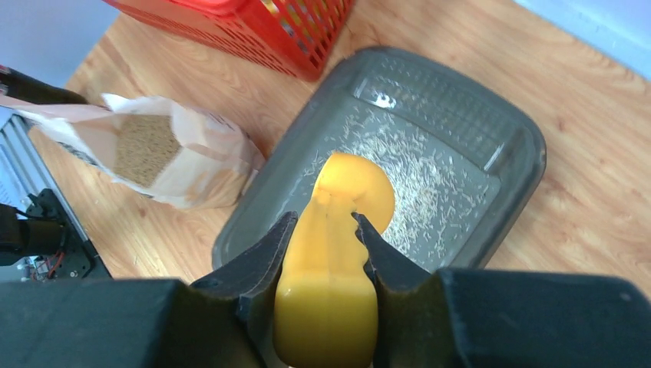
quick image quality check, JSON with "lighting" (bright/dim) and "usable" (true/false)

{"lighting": "bright", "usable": true}

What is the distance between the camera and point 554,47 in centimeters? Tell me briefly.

Estimated at 38.9 cm.

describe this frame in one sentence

A gripper with dark jaws holds a yellow scoop-like object above a grey tray with small pale bits scattered in it, with an open bag of brownish granules and a red basket nearby.

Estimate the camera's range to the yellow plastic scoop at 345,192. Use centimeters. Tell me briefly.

I'd say 16.9 cm.

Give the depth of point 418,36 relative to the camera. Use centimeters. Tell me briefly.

It's about 44.3 cm away.

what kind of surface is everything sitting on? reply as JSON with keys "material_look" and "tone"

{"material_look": "wood grain", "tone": "light brown"}

